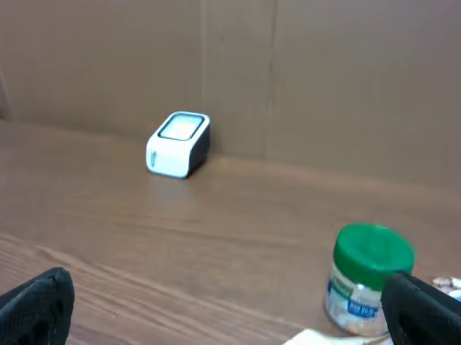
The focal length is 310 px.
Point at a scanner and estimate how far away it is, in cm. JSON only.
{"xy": [179, 144], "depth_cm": 54.8}
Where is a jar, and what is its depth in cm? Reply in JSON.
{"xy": [368, 278], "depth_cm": 25.0}
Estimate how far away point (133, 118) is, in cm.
73.8
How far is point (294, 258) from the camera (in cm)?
37.3
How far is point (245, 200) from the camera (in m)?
0.49
